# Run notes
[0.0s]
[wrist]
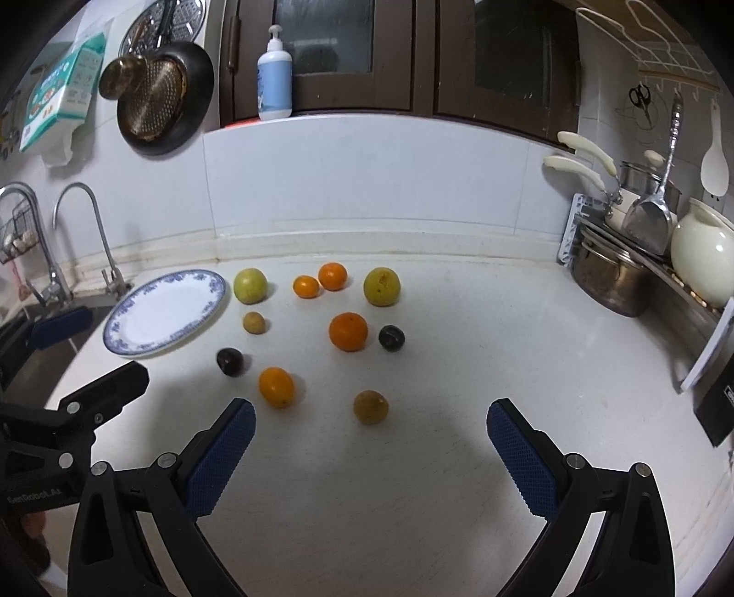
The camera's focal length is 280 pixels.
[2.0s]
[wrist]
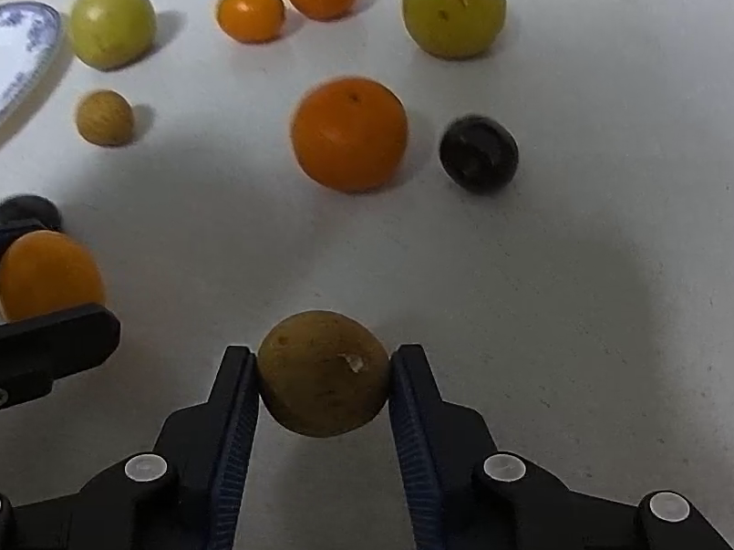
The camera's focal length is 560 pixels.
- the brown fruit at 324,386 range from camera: 10.5 cm
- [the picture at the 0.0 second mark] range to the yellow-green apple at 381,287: 34.2 cm
